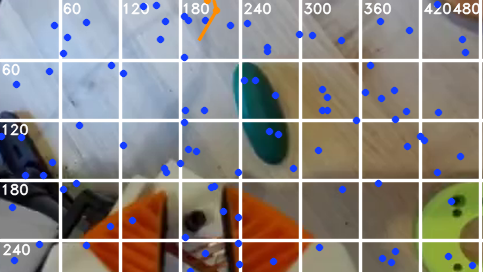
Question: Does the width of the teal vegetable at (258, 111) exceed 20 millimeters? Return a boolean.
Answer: true

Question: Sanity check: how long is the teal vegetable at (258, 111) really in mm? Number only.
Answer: 90

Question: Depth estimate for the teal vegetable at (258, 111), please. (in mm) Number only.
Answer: 339

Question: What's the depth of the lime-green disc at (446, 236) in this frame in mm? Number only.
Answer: 311

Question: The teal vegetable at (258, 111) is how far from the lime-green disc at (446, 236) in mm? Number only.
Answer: 169

